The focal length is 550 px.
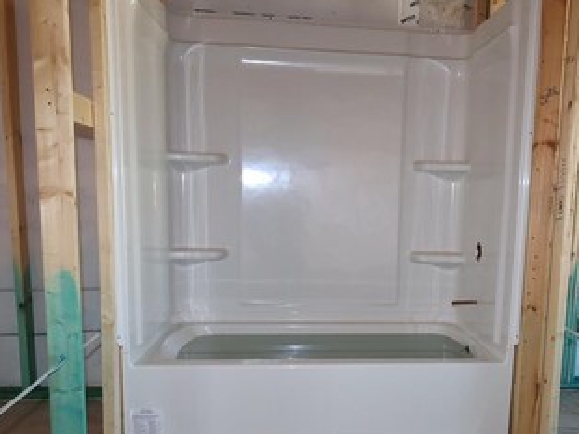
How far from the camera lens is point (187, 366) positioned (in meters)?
2.15

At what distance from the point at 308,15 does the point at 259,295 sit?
4.72 ft

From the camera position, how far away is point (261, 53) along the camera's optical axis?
290 cm

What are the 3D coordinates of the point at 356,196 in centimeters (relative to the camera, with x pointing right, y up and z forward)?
(37, 10, 294)

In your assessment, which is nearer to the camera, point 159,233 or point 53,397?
point 53,397

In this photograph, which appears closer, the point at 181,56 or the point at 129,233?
the point at 129,233

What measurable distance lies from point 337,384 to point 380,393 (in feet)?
0.58

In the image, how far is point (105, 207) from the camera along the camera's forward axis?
2.03 m

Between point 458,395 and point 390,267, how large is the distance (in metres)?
0.96

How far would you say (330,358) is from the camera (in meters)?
2.31

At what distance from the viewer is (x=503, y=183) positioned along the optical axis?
2.26 m

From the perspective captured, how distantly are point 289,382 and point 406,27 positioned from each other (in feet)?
6.13

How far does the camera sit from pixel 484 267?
2.44 m

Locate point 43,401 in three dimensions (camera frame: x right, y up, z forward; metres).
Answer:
(-1.23, -0.95, 2.94)

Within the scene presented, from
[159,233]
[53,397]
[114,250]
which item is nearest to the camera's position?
[53,397]

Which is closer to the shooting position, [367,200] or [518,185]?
[518,185]

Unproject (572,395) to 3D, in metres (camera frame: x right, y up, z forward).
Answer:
(1.58, -1.00, 2.82)

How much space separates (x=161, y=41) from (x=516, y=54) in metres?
1.57

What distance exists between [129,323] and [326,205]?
121cm

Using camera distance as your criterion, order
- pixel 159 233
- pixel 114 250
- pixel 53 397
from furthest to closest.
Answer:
pixel 159 233, pixel 114 250, pixel 53 397

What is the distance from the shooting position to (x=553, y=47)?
2.00m

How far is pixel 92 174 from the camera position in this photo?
302cm

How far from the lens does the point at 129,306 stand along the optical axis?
2.17m
